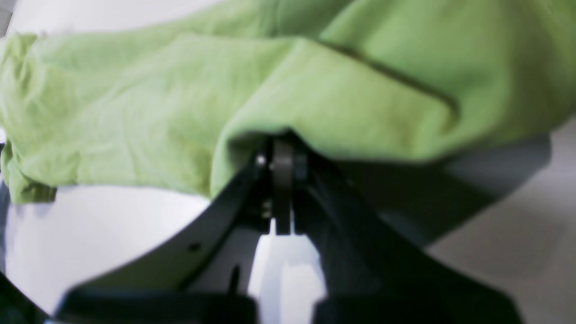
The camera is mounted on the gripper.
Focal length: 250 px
- What is the direct line distance between the spot at pixel <371, 255> and the spot at pixel <294, 170>? Measure in millimetres.
- My estimate is 43mm.
- Which would the camera see as farther away: the spot at pixel <515, 145> or the spot at pixel <141, 16>?
- The spot at pixel <141, 16> is the farther one.
- How far off is the spot at pixel <141, 16> from the spot at pixel <439, 233>? Measure in millimetres.
- The distance is about 310mm.
- Please report how much more distance separates the camera from the spot at pixel <439, 233> than from the spot at pixel <371, 255>. Measure in millimetres.
- 63mm behind.
- What distance is there between the spot at pixel <515, 145> and the spot at pixel <76, 138>? Measure in millimetres.
- 343mm
- Along the viewing direction, how far away is the spot at pixel <76, 138>? Measure in millimetres.
- Somewhere near 245mm.
- Depth of the spot at pixel <552, 67> from the viewer? Measure in millimetres.
- About 96mm.
